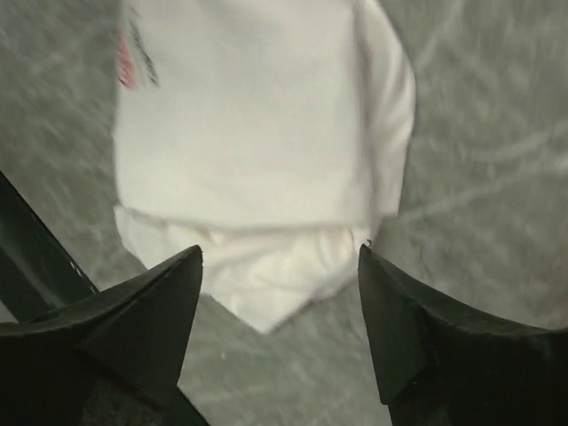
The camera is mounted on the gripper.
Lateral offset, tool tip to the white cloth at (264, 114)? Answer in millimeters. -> Estimate: 16mm to the left.
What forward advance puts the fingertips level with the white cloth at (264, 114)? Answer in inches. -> About 5.9in.
